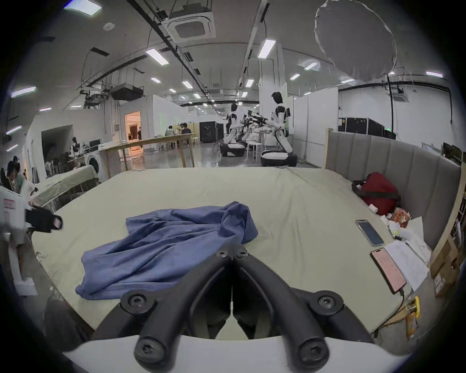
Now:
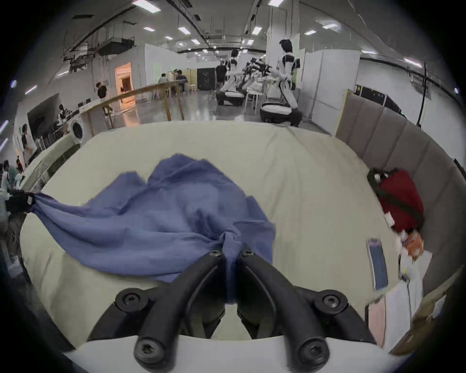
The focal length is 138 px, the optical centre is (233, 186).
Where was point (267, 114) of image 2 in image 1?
[267, 161]
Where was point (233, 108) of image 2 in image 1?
[235, 158]
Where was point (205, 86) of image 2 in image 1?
[207, 139]
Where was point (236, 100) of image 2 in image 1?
[238, 151]
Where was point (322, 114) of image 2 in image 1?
[314, 152]
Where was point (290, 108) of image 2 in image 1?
[286, 153]
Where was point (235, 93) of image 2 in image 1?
[236, 144]
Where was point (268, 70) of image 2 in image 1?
[264, 122]
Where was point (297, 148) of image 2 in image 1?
[296, 180]
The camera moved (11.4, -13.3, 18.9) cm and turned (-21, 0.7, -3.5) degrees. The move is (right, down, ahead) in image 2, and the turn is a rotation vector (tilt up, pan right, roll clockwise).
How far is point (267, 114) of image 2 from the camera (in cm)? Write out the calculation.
Same point in image 1: (267, 161)
Lens distortion: too large to triangulate
Depth by eye ≈ 195.6 cm
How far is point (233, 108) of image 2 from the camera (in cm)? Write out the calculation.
Same point in image 1: (235, 158)
Lens distortion: too large to triangulate
Depth by eye ≈ 298.2 cm
